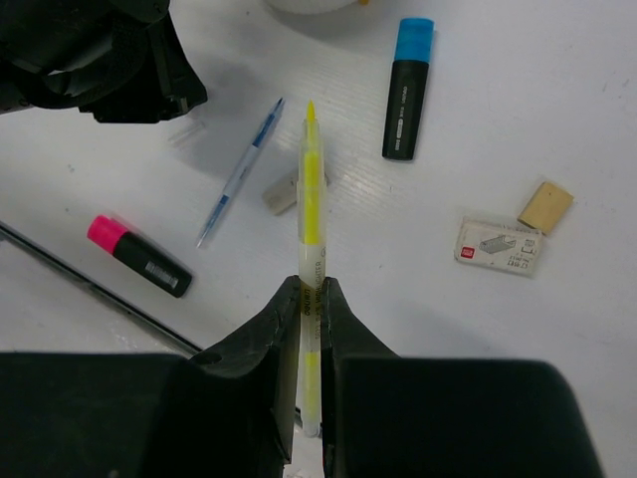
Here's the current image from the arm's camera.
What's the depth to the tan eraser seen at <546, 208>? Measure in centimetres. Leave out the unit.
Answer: 27.2
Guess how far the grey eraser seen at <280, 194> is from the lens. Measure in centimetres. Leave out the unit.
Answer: 31.9
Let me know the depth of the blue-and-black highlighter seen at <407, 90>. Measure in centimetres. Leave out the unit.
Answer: 29.0
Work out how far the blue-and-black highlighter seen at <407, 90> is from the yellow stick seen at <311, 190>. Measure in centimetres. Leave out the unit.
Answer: 19.8
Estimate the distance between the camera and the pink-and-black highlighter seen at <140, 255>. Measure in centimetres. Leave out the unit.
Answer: 34.0
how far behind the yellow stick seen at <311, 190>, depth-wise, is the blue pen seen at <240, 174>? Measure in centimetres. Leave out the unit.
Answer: 20.3
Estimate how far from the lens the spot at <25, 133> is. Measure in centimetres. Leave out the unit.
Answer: 38.4
